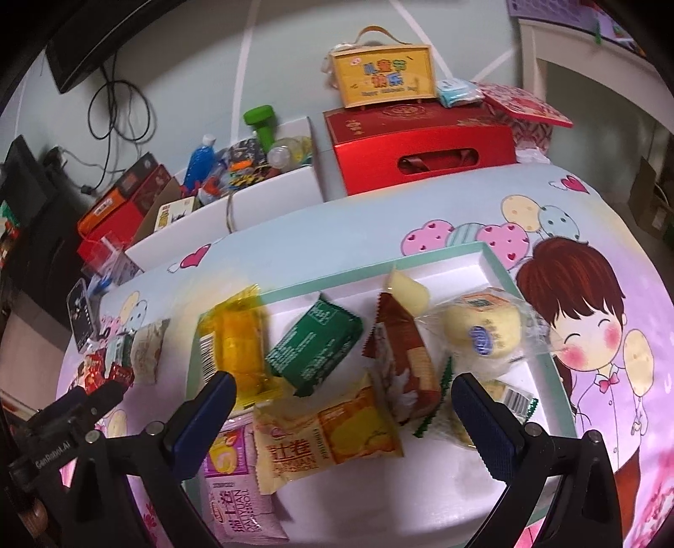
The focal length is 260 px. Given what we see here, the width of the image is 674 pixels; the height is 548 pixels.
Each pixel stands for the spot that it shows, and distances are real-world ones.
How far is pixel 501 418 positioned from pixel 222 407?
101mm

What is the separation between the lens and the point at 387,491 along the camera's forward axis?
0.14 m

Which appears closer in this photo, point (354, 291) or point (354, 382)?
point (354, 382)

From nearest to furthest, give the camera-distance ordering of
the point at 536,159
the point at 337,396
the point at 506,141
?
the point at 337,396 → the point at 506,141 → the point at 536,159

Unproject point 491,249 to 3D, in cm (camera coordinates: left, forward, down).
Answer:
(-13.6, 20.4, -4.3)

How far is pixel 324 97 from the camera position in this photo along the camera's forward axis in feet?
1.58

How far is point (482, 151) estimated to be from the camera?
0.35 m

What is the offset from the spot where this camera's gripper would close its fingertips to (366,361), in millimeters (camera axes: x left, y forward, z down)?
(-19, 78, 15)

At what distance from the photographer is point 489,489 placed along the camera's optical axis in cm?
12.4

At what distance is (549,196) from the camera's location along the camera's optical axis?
0.24m

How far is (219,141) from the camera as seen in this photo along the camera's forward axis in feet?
1.75

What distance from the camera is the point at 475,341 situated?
145 millimetres

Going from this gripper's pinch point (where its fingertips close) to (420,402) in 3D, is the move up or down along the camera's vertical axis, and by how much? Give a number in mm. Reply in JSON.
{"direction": "down", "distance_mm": 23}

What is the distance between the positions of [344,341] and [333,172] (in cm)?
40.7

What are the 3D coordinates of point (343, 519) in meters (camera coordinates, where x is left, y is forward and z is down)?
(-0.002, 0.138, 0.161)

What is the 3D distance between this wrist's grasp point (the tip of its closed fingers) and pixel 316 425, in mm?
49

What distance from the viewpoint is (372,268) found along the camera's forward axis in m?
0.23

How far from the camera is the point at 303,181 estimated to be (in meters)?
0.35

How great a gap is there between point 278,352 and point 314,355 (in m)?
0.03

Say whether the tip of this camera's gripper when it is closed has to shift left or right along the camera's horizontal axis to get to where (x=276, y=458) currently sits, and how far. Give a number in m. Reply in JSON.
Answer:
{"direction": "left", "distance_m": 0.043}

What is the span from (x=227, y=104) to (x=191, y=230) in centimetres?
36.6

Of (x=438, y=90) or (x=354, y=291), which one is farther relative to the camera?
(x=438, y=90)

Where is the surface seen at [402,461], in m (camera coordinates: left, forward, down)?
(-0.043, 0.156, 0.117)

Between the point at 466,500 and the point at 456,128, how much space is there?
48.5cm

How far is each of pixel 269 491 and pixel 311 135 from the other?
0.65m

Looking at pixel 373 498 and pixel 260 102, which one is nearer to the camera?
pixel 373 498

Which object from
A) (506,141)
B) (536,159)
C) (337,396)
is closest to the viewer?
(337,396)
